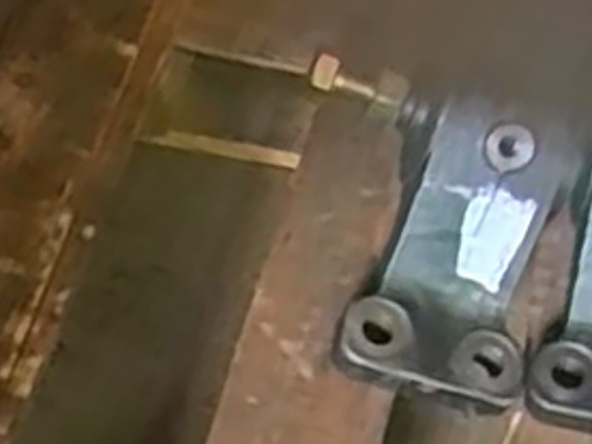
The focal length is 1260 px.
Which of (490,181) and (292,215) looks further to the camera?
(292,215)

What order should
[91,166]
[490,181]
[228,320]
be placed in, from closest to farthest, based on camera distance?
[490,181], [91,166], [228,320]

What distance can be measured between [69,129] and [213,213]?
15.0cm

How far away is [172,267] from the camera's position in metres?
0.72

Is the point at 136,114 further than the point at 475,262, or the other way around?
the point at 136,114

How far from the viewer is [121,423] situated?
683 millimetres

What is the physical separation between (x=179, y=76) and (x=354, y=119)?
0.550ft

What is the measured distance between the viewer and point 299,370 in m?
0.55

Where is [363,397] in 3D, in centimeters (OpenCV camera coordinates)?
(2.9, 7.7, 55.1)

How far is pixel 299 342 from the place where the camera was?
560mm

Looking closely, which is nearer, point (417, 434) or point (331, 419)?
point (331, 419)

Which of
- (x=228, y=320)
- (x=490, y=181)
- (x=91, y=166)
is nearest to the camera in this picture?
(x=490, y=181)

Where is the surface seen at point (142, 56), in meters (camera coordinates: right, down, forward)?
(-0.074, -0.080, 0.622)

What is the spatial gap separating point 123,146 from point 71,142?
2.4 cm

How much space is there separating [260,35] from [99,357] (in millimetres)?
199

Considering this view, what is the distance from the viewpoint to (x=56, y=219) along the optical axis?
1.910 ft

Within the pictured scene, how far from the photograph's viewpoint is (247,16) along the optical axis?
661 mm

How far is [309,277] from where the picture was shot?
0.58 m

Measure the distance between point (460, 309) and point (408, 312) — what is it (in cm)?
2.3

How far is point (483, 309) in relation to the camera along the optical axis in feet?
1.82

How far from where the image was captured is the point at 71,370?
27.80 inches

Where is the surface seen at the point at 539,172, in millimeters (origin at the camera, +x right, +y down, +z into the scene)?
(104, -21, 532)

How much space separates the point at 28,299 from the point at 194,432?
14.7 centimetres
